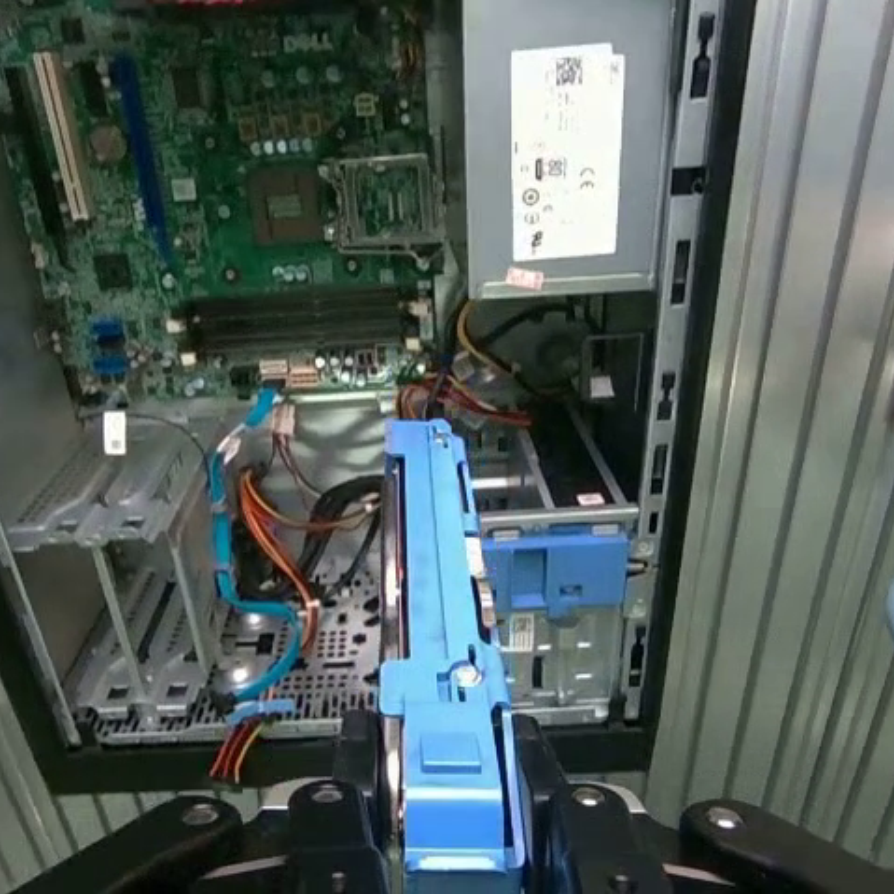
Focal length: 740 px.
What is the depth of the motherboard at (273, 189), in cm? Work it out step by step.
Physical size ≈ 24.6 cm
Endpoints: (19, 202), (435, 181)
Size in the image = sqrt((435 - 19)^2 + (202 - 181)^2) = 417 px
Distance from the camera = focal length * physical size / size in the image = 740 * 24.6 / 417 = 43.7 cm
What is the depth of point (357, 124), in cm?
41.3
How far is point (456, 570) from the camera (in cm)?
18.2
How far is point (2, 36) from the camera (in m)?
0.394
